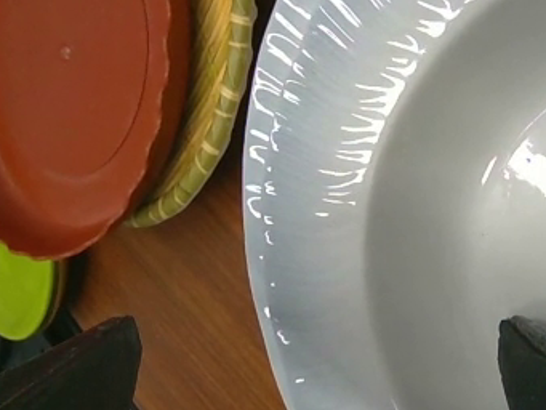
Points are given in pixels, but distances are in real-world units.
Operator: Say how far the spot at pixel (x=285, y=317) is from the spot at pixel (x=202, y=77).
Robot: about 97 millimetres
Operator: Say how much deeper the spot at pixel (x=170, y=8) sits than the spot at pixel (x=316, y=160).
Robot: about 63 millimetres
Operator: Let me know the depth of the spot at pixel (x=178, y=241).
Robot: about 280 millimetres
